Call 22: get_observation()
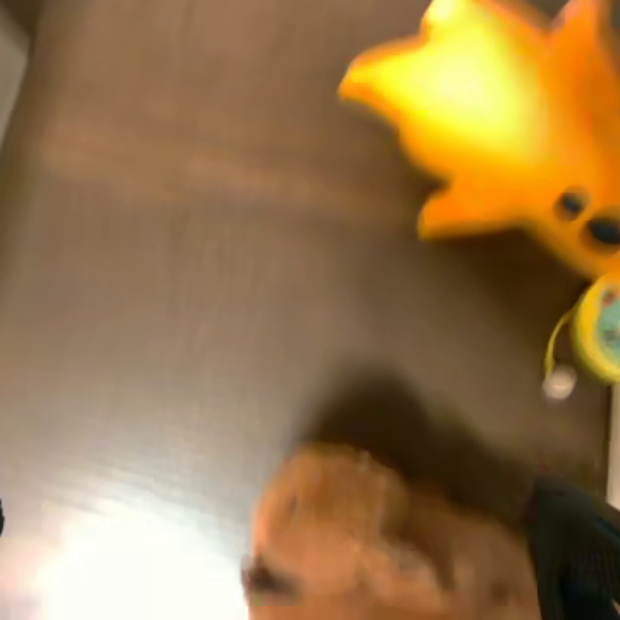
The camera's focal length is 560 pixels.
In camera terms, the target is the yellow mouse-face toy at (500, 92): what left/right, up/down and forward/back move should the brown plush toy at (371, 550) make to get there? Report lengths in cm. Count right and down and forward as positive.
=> [5.0, -15.2, 2.3]
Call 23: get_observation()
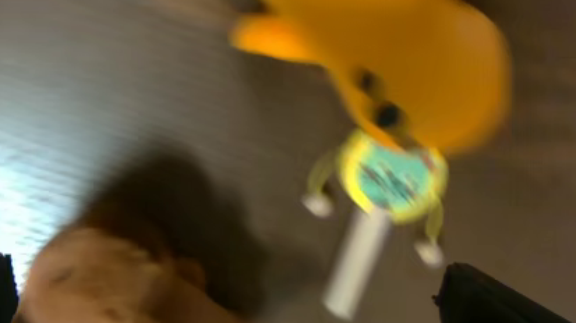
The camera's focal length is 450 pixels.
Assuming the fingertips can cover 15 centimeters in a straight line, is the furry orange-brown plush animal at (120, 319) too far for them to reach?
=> Nope.
